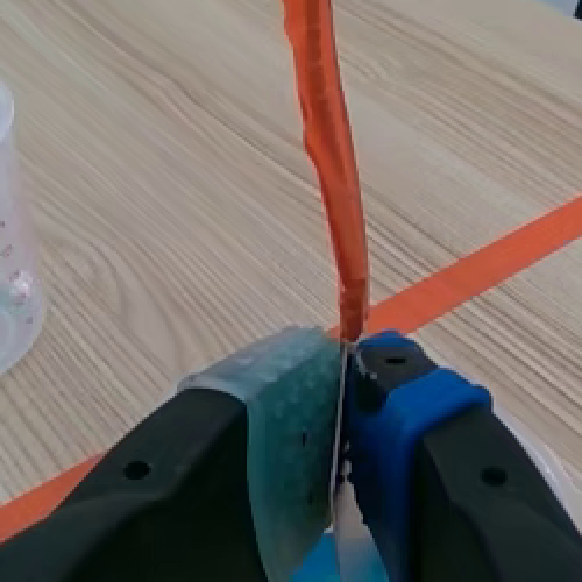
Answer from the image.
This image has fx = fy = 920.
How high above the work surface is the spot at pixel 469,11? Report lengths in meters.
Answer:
0.000m
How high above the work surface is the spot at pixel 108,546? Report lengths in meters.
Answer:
0.170m
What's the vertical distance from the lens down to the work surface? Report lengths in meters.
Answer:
0.238m
